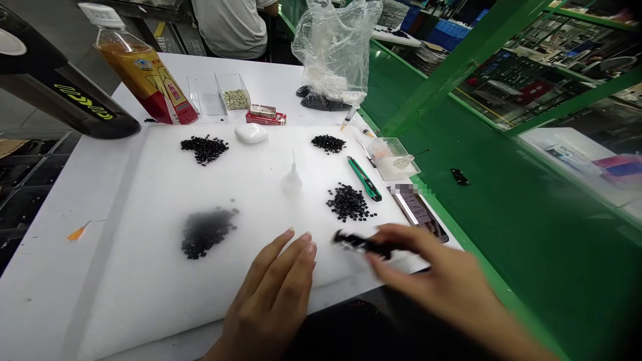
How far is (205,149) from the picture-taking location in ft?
0.921

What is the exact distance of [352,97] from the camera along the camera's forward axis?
46.1cm

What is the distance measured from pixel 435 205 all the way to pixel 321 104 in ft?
1.507

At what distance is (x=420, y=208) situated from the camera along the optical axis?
31.7cm

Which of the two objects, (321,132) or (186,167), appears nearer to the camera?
(186,167)

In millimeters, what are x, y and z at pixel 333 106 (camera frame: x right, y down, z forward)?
(54, -288, 460)

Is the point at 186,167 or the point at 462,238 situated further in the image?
the point at 462,238

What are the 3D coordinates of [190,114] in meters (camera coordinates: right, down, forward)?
(-0.262, -0.182, 0.327)

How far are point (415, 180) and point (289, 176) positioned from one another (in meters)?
0.326

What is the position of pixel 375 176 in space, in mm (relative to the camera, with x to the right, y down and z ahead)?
(128, -10, 331)

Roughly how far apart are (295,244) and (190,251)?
13.9 centimetres

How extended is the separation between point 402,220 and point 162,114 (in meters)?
0.520

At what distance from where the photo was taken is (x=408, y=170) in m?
0.331

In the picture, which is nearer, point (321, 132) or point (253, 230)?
point (253, 230)

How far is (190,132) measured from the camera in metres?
0.300

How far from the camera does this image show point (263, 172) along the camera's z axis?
280 millimetres

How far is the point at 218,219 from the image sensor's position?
221mm

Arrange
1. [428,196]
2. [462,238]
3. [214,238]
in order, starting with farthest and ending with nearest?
1. [428,196]
2. [462,238]
3. [214,238]

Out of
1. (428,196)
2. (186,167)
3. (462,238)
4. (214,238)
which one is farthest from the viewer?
(428,196)

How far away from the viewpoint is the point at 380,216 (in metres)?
0.275

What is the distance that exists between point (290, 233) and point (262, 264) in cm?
4.7

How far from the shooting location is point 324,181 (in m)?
0.295

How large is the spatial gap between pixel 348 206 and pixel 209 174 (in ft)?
0.801
